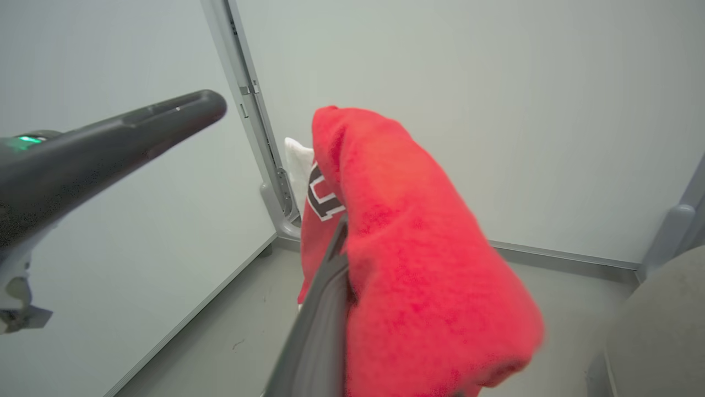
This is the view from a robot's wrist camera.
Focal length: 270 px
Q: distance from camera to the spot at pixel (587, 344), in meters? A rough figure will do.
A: 0.51 meters.
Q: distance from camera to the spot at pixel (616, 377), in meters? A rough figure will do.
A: 0.35 meters.
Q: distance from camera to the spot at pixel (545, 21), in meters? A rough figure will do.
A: 0.43 meters.
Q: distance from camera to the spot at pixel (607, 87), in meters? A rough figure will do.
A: 0.44 meters.
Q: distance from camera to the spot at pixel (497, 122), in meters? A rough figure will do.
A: 0.55 meters.
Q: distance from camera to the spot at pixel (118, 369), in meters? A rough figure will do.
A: 0.49 meters.
